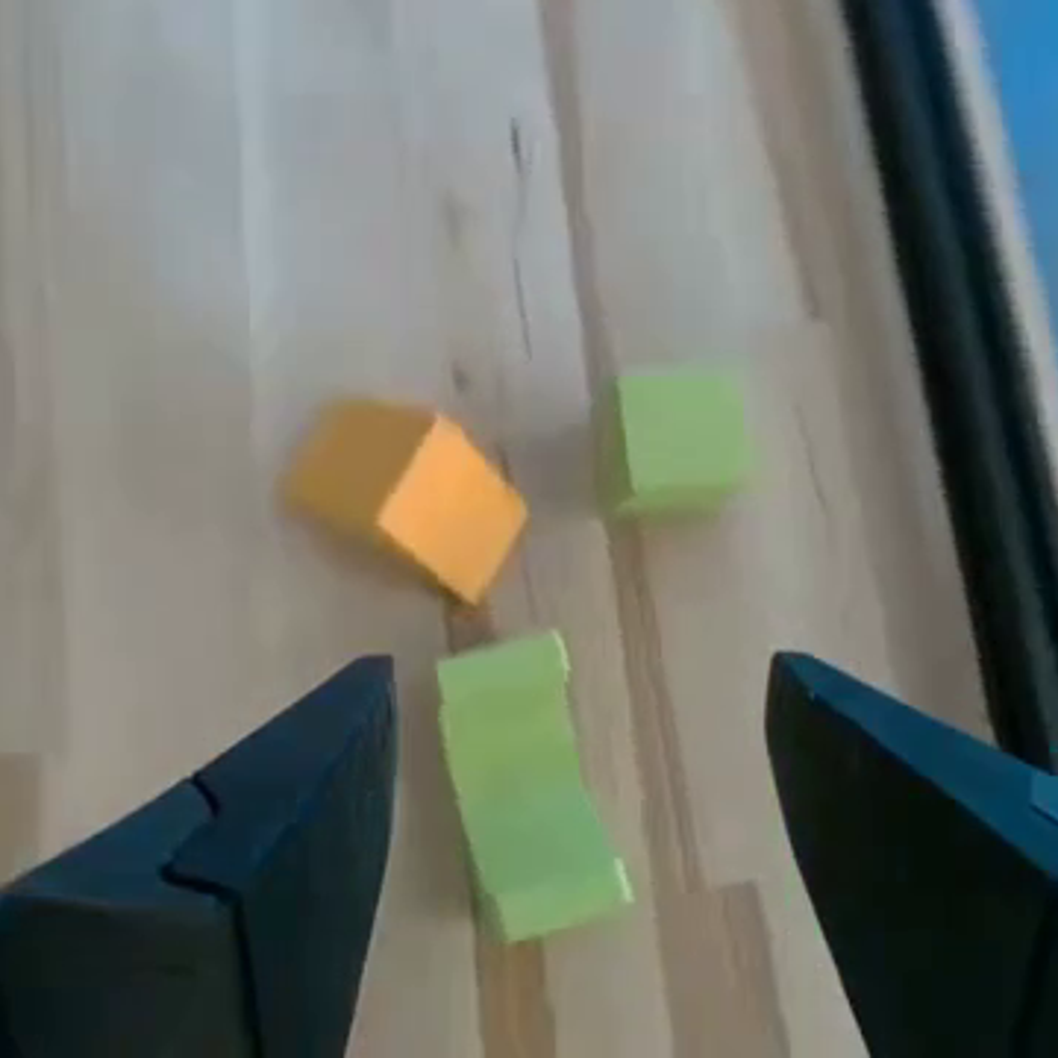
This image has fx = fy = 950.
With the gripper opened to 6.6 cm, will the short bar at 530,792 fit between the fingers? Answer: yes
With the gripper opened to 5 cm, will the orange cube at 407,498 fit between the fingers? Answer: yes
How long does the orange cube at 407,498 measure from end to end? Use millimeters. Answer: 59 mm
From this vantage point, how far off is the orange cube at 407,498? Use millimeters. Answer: 215 mm
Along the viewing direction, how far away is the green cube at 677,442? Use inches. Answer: 8.8 in
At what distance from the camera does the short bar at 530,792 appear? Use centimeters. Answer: 22.2 cm
